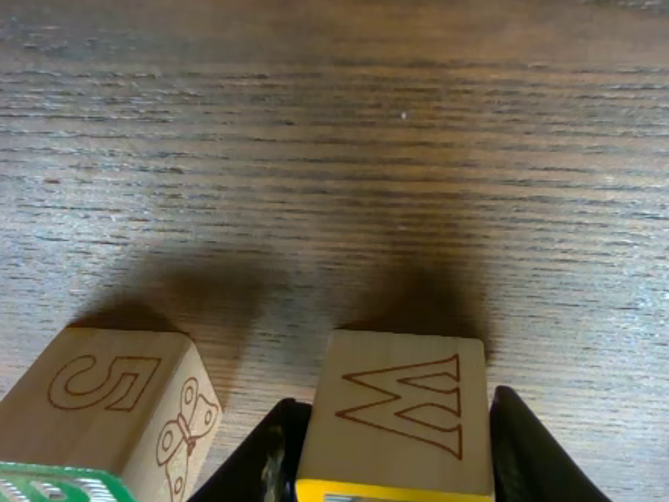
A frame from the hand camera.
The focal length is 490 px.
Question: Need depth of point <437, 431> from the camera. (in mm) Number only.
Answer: 78

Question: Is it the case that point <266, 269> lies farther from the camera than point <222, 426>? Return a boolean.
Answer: False

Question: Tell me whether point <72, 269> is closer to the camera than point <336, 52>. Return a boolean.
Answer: False

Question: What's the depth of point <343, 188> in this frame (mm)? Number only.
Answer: 78

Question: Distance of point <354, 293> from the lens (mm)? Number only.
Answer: 91

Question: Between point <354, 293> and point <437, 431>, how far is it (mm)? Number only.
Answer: 28

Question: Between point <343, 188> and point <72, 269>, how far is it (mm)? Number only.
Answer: 58

